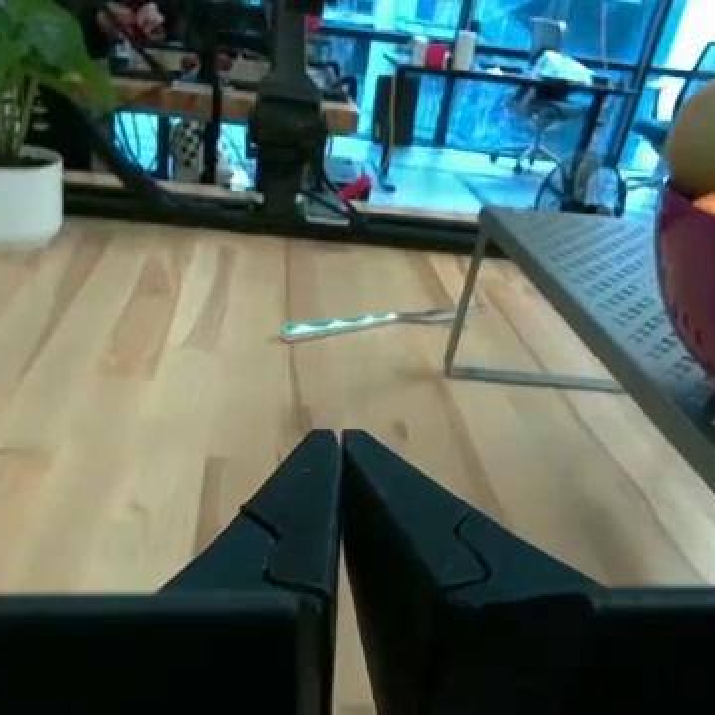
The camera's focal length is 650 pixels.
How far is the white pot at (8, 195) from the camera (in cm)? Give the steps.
True size ≈ 7.8 cm
Edges: (7, 167), (7, 249)
Apparent size = 249 − 167 = 82 px
Depth = focal length × true size / apparent size = 650 × 7.8 / 82 = 61.8 cm
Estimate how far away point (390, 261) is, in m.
0.728
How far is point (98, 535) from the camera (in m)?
0.327
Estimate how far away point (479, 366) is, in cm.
53.0
